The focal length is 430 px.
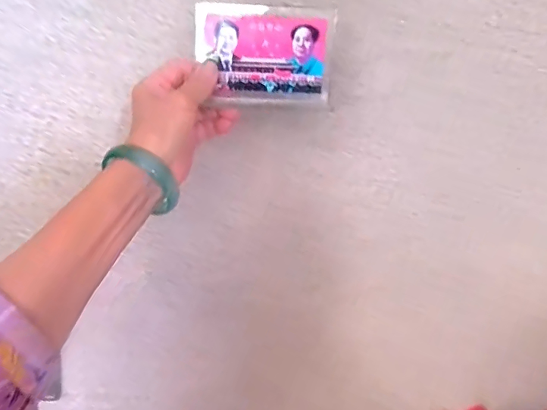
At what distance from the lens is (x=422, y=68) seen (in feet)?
1.486

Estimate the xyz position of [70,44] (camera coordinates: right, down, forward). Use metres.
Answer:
(-0.192, -0.152, 0.404)

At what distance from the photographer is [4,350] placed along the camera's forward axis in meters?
0.249

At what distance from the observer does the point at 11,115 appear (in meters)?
0.422

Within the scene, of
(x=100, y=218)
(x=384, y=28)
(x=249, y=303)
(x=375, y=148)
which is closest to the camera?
(x=100, y=218)

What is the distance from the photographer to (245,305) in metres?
0.535

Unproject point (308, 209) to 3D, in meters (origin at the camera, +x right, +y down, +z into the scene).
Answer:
(0.040, 0.005, 0.505)

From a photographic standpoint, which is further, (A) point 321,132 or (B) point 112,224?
(A) point 321,132

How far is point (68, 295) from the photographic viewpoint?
0.290 meters

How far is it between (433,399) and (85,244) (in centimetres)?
54.4

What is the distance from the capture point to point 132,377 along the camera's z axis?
55.0cm

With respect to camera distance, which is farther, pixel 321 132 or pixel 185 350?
pixel 185 350

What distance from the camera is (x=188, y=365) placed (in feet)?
1.808

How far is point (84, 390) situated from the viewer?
545 millimetres

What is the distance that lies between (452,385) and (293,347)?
248mm

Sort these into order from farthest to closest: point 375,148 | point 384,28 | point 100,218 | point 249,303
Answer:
point 249,303 → point 375,148 → point 384,28 → point 100,218

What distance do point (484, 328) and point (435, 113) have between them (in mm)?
323

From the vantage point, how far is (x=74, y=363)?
0.528 meters

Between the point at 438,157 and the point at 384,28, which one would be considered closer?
the point at 384,28

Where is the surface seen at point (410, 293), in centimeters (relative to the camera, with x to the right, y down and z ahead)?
(17.5, 11.2, 55.8)

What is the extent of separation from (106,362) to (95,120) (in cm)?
30.0

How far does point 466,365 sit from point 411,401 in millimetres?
94

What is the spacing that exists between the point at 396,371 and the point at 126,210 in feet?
1.456
